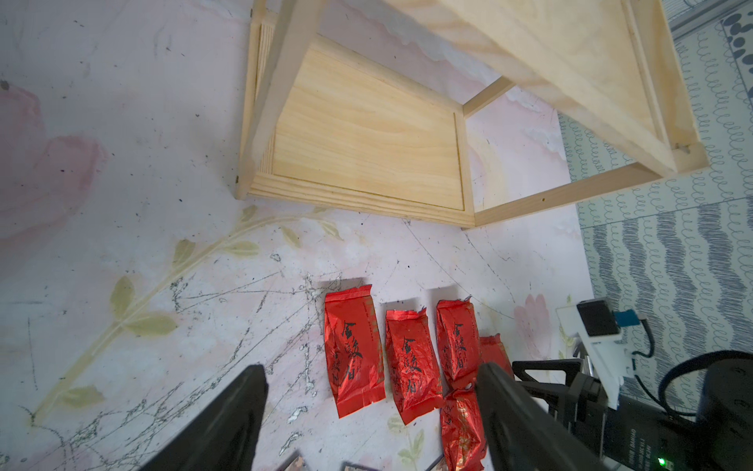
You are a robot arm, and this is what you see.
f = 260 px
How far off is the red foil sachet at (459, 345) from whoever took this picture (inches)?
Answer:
12.3 inches.
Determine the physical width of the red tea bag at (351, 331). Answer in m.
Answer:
0.053 metres.
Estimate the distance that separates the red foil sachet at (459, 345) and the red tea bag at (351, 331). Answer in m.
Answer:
0.144 metres.
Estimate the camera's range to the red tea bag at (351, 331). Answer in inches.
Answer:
9.8 inches.
